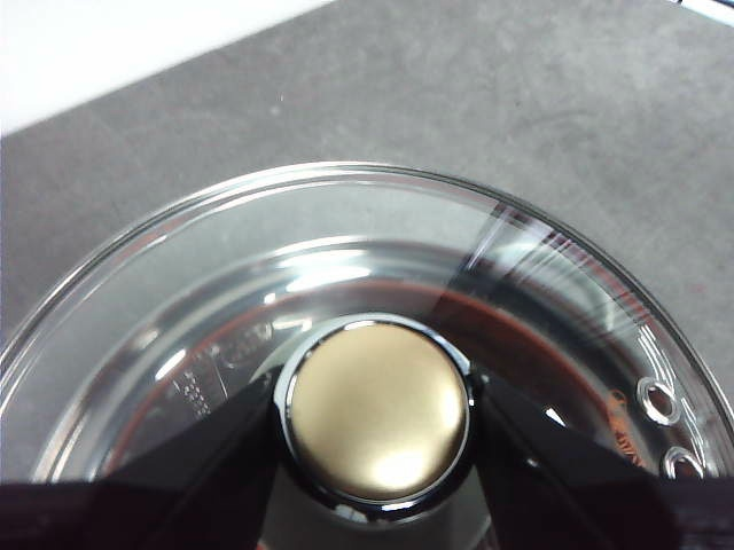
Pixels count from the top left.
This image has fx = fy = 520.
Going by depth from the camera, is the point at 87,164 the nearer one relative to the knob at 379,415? No
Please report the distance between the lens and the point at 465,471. 10.6 cm
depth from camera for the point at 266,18 63.0 cm
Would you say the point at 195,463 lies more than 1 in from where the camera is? Yes
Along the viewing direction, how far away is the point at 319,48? 60.7 cm
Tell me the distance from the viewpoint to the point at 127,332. 17.7 cm
